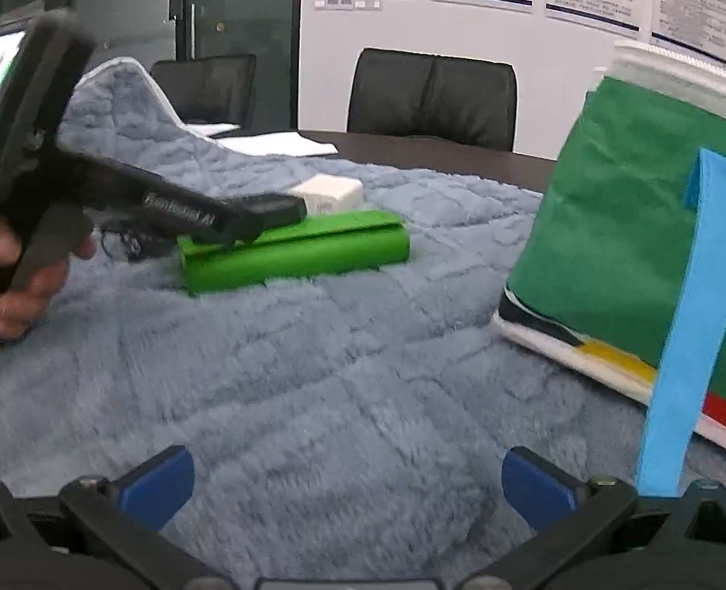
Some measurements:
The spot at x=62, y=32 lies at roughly 13.6 cm from the camera.
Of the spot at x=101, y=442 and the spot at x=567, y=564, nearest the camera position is the spot at x=567, y=564.
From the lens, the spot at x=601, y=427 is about 17.9 cm away.
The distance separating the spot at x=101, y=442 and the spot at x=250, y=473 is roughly 6.4 cm.
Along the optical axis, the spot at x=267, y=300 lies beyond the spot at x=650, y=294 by 9.9 cm.
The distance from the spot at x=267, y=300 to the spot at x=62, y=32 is 17.3 cm.
